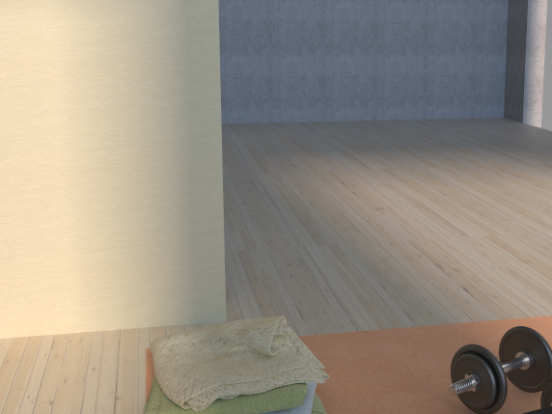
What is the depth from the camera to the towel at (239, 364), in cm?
207.5
